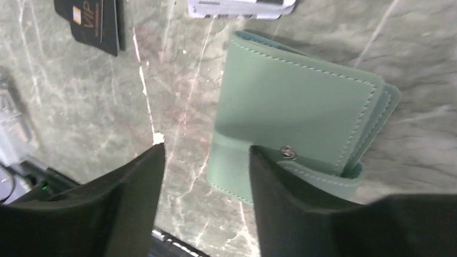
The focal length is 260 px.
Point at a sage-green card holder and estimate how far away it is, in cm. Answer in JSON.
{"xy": [307, 107], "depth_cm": 11.0}
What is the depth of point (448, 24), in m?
0.094
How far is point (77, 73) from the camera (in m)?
0.242
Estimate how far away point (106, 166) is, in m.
0.295
